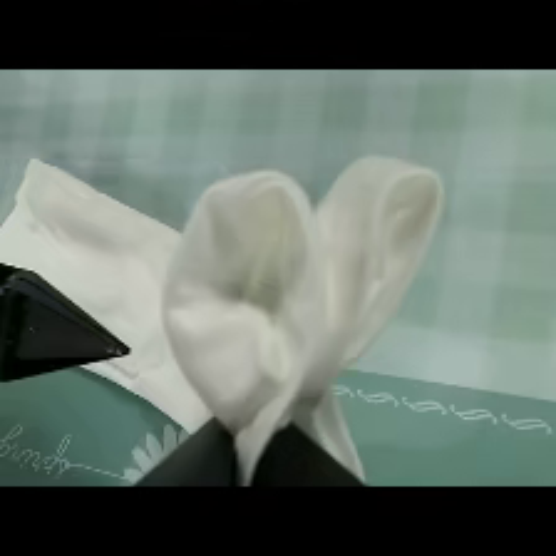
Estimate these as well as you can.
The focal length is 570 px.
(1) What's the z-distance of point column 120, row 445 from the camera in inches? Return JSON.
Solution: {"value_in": 21.2}
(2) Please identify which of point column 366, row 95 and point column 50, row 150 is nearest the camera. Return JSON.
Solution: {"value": "point column 366, row 95"}
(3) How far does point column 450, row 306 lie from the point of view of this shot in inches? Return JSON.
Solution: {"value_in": 16.6}
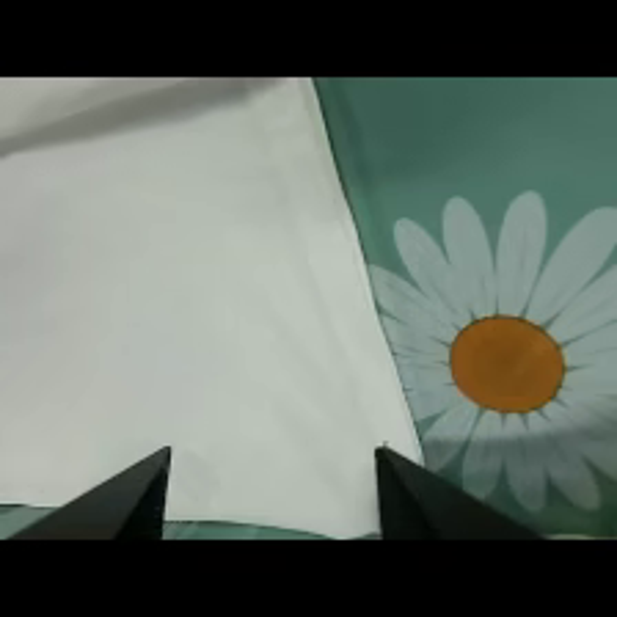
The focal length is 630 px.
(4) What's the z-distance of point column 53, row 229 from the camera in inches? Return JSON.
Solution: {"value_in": 11.6}
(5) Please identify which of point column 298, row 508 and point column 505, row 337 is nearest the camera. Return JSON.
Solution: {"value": "point column 505, row 337"}
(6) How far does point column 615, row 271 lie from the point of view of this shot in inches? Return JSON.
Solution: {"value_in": 7.4}
